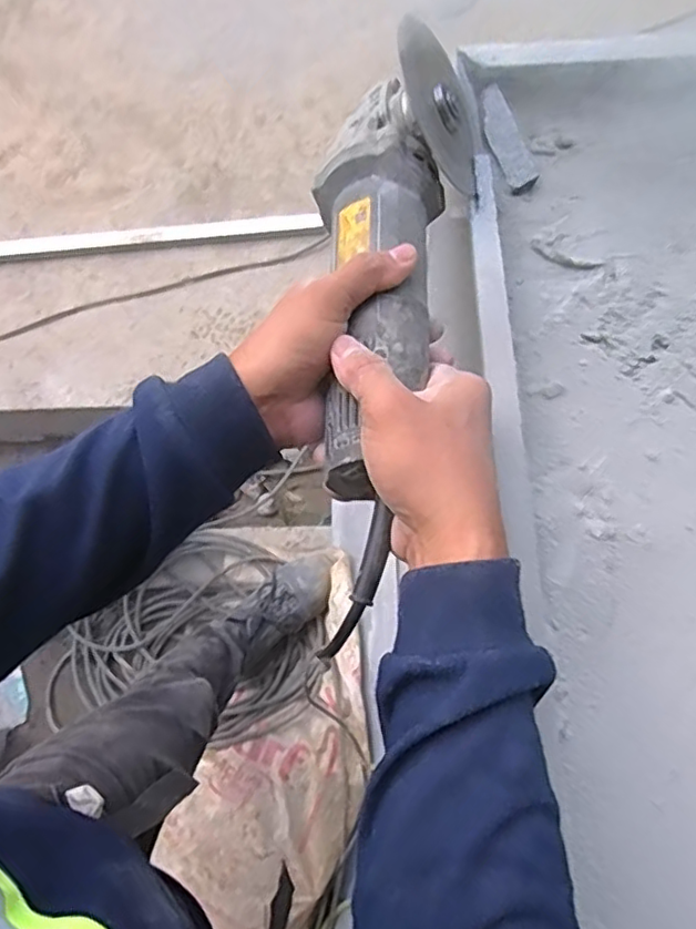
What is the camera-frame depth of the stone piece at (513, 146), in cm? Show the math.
Opposite edges: (482, 90), (529, 190)
Actual span parallel to the image plane: about 7.7 cm
Span in pixels = sqrt((529 - 482)^2 + (190 - 90)^2) = 110 px
Focal length: about 660 px
Depth = focal length * actual span / span in pixels = 660 * 7.7 / 110 = 46.2 cm
